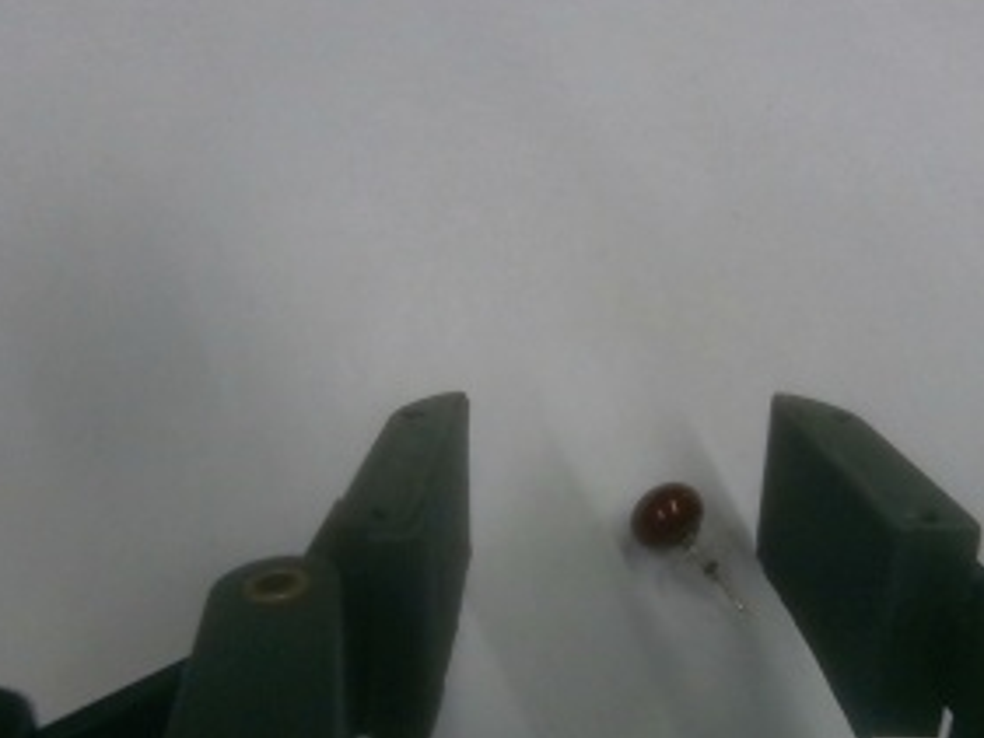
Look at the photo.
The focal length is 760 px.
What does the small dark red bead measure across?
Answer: around 11 millimetres
